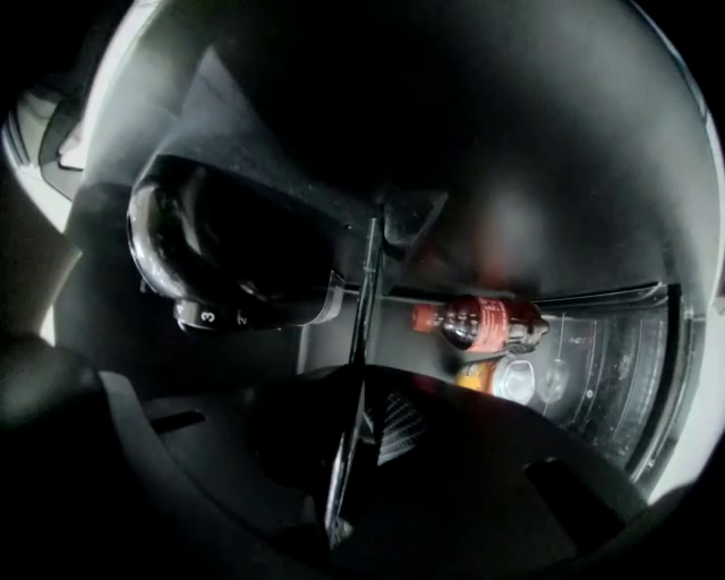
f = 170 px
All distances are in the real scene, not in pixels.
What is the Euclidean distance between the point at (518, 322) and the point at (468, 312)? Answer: 0.058 meters
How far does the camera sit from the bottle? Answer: 0.138 meters
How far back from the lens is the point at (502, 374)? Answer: 0.136 meters
